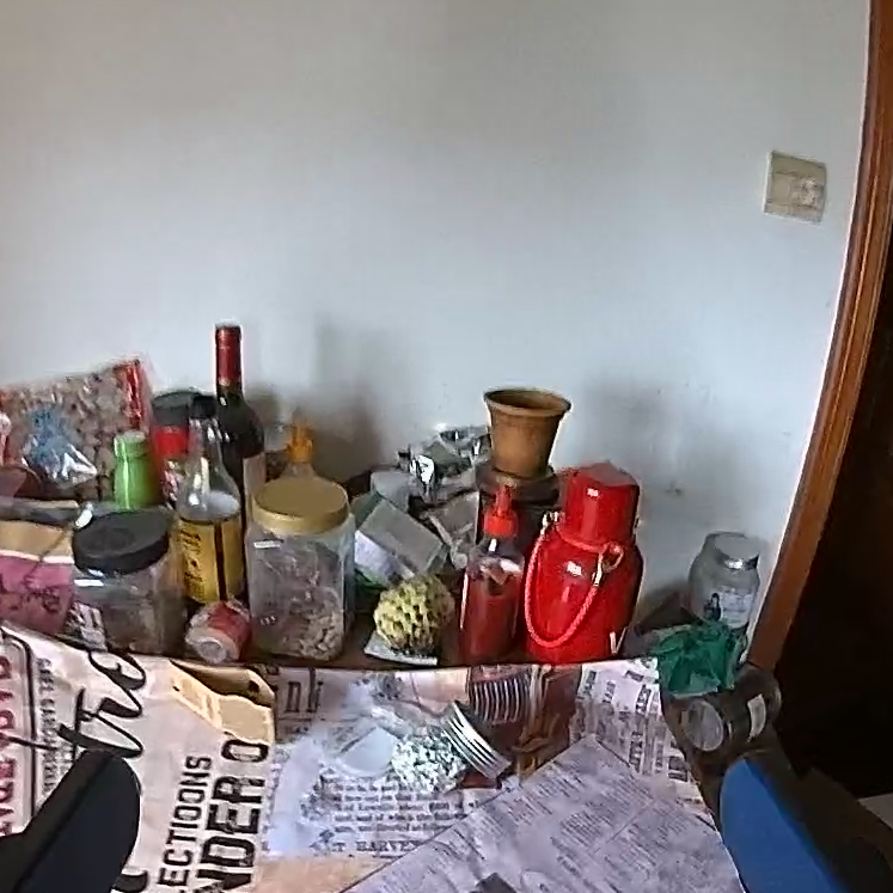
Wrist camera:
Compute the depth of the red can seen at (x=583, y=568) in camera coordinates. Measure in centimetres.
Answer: It's about 63 cm away.
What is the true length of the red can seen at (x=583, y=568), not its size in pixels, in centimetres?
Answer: 18 cm end to end.
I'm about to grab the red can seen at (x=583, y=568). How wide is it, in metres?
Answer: About 0.10 m across.
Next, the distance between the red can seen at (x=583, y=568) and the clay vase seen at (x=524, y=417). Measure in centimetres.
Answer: Roughly 16 cm in a straight line.
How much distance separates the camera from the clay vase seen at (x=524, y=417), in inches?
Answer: 27 in.
